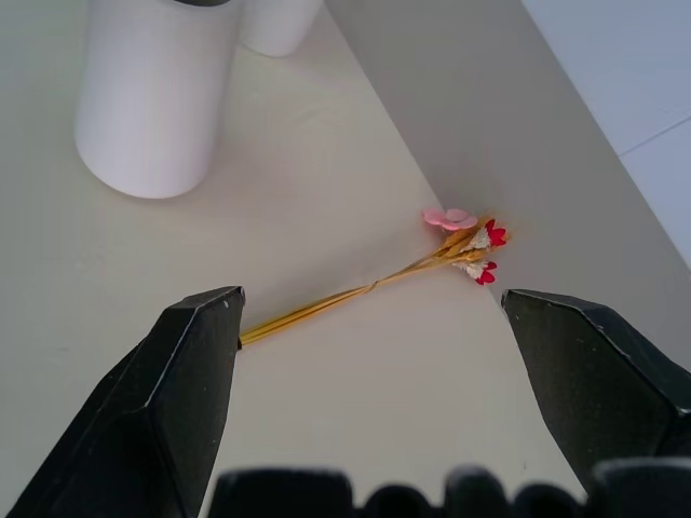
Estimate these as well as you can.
- Which of the spot at 517,311 or the spot at 673,86 is the shorter distance from the camera?
- The spot at 517,311.
- In terms of depth, which comes first from the camera: the spot at 109,109 or the spot at 104,381?
- The spot at 104,381.
- What's the depth to the spot at 552,18 in cm?
- About 60.9 centimetres.
